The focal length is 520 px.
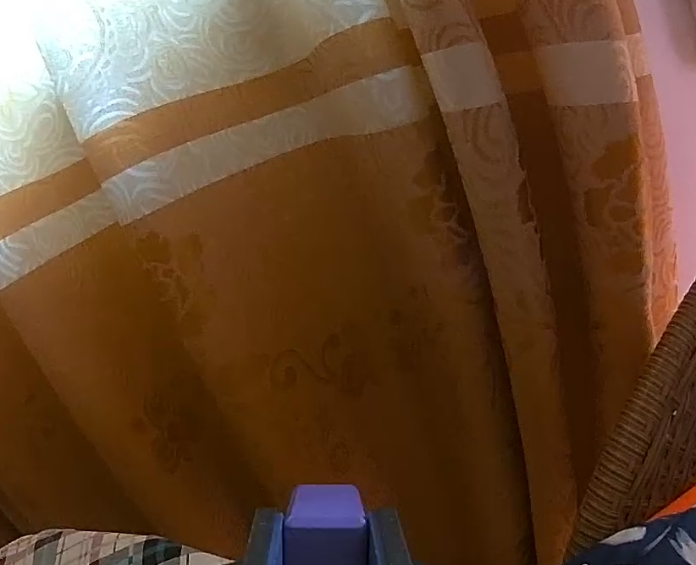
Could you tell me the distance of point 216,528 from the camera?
0.439 m

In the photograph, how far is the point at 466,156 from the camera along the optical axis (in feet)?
0.907

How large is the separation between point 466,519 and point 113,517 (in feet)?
1.185

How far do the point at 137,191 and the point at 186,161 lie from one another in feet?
0.125

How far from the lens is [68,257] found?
0.360 meters

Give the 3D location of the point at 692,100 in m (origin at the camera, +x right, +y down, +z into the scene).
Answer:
(0.304, -0.181, 0.374)

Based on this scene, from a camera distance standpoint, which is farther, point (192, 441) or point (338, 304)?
point (192, 441)

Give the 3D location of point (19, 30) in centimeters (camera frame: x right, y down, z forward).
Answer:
(-25.4, -22.2, 32.5)

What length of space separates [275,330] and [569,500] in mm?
260

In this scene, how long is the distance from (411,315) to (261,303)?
0.108m

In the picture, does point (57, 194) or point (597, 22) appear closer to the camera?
point (597, 22)

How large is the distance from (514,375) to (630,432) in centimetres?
10.0

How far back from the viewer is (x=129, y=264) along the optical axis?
1.272ft

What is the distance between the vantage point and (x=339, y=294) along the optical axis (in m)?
0.384

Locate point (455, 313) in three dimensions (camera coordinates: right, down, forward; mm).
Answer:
(70, 19, 335)

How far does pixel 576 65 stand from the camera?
0.771 ft

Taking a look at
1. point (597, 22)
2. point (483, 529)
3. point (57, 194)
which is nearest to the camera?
point (597, 22)

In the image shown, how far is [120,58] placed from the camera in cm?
30.0

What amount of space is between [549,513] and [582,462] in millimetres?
58

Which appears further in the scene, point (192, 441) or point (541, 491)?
point (192, 441)

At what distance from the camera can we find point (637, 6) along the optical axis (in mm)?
352

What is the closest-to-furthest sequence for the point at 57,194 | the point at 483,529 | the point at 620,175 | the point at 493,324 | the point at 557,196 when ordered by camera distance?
the point at 620,175 < the point at 557,196 < the point at 493,324 < the point at 57,194 < the point at 483,529

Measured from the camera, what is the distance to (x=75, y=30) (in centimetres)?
28.2
